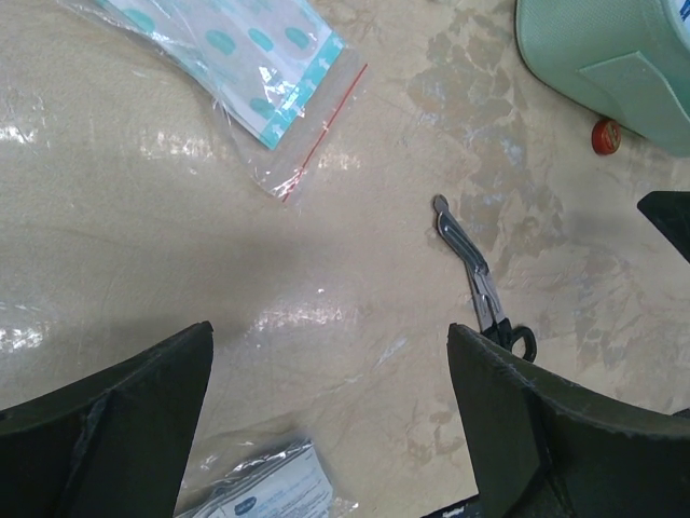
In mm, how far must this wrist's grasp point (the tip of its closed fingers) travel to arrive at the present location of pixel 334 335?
79

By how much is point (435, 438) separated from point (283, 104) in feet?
0.718

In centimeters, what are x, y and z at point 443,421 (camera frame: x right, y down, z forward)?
(6.0, 10.3, 27.2)

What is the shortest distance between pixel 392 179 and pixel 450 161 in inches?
1.68

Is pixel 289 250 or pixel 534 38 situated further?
pixel 534 38

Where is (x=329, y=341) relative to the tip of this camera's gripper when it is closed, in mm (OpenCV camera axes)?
(-4, 18, 76)

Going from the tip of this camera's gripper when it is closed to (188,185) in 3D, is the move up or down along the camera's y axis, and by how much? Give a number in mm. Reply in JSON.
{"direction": "up", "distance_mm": 58}

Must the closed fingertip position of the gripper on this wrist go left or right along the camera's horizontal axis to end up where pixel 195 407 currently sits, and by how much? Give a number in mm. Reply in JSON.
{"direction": "left", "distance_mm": 41}

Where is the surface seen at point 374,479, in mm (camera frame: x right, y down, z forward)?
(14, 130, 249)

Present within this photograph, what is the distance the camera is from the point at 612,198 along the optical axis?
33.5 centimetres

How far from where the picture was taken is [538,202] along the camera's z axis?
0.292m

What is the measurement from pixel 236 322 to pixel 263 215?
0.052 meters

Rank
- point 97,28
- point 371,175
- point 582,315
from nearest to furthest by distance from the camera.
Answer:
1. point 97,28
2. point 371,175
3. point 582,315

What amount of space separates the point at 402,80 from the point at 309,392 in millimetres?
175

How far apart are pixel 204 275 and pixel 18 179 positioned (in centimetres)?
7.6

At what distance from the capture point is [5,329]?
6.17 inches

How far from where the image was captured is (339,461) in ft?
0.773

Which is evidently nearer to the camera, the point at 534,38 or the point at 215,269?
the point at 215,269

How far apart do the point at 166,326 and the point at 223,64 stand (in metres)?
0.115

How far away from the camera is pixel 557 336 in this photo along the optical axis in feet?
1.051

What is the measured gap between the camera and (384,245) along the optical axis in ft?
0.769

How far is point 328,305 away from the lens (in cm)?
22.2

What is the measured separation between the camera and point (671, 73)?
244mm

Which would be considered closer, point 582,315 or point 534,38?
point 534,38

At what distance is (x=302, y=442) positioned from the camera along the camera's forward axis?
0.212m

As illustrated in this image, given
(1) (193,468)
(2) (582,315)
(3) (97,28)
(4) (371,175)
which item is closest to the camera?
(3) (97,28)

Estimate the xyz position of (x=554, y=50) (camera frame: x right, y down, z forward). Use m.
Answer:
(0.124, -0.130, 0.254)
